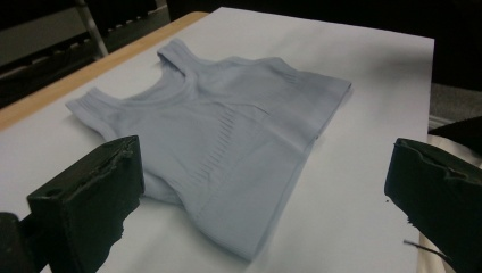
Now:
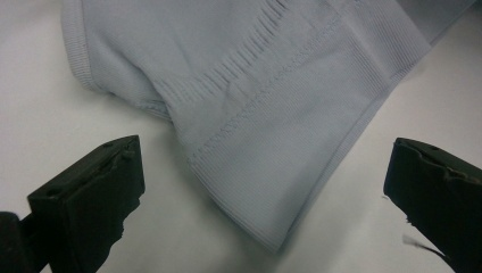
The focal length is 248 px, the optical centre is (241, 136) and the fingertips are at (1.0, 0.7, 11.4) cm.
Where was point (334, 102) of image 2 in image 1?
[273, 171]
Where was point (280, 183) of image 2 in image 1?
[249, 220]
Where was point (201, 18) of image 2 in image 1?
[187, 143]
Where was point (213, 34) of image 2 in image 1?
[195, 150]
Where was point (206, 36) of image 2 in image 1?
[192, 152]
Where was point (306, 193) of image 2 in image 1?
[268, 220]
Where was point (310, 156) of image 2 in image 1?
[265, 203]
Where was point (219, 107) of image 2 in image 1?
[206, 188]
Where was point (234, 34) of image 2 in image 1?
[207, 147]
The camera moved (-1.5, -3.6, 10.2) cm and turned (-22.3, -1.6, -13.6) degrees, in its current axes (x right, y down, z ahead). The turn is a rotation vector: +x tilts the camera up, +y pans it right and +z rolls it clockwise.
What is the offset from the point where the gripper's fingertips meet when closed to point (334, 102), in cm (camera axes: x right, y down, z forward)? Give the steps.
Same point in image 1: (273, 171)
Lens distortion: small
Corrected for the turn = (273, 171) rotated by (22.3, 1.6, 13.6) degrees = (283, 82)
Parallax in x = 283 - 334 = -51 px
Pixels from centre = 283 - 241 = 42 px
Depth = (focal length * move right - pixels from centre * move ahead) / parallax = (248 * (-1.5) - 42 * 10.2) / (-51) = (-372 - 428.4) / (-51) = -800.4 / (-51) = 15.7 cm
Right of the camera = (x - centre x) * depth / focal length = (334 - 241) * 15.7 / 248 = 5.9 cm
Down from the camera = (y - centre y) * depth / focal length = (102 - 136) * 15.7 / 248 = -2.2 cm
From the fingertips = (right, down, depth) - fingertips = (5.9, -2.2, 15.7) - (1.0, 0.7, 11.4) = (4.9, -2.9, 4.3) cm
Between the fingers? no
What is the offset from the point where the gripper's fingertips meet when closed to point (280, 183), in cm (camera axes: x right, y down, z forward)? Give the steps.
Same point in image 1: (249, 220)
Lens distortion: small
Corrected for the turn = (249, 220) rotated by (22.3, 1.6, 13.6) degrees = (248, 122)
Parallax in y = 122 - 183 = -61 px
Pixels from centre = 122 - 136 = -14 px
Depth = (focal length * move down - pixels from centre * move ahead) / parallax = (248 * (-3.6) - (-14) * 10.2) / (-61) = (-892.8 - (-142.8)) / (-61) = -750 / (-61) = 12.3 cm
Right of the camera = (x - centre x) * depth / focal length = (280 - 241) * 12.3 / 248 = 1.9 cm
Down from the camera = (y - centre y) * depth / focal length = (183 - 136) * 12.3 / 248 = 2.3 cm
From the fingertips = (right, down, depth) - fingertips = (1.9, 2.3, 12.3) - (1.0, 0.7, 11.4) = (0.9, 1.6, 0.9) cm
Between the fingers? no
